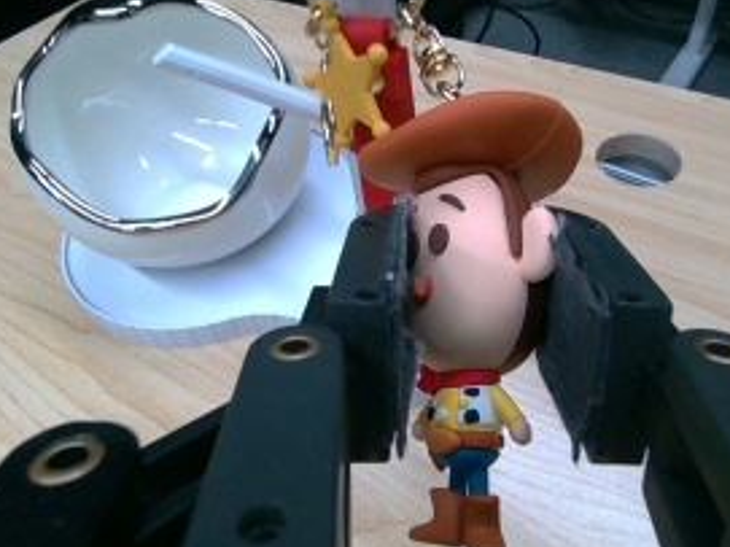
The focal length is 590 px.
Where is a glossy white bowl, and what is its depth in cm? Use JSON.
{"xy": [162, 160], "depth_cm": 32.4}
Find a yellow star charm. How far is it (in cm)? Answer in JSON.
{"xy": [348, 82], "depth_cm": 14.0}
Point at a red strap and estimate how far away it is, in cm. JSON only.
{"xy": [365, 28], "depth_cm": 13.9}
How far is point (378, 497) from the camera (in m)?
0.232
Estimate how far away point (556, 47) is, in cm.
164.5
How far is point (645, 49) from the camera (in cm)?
160.7
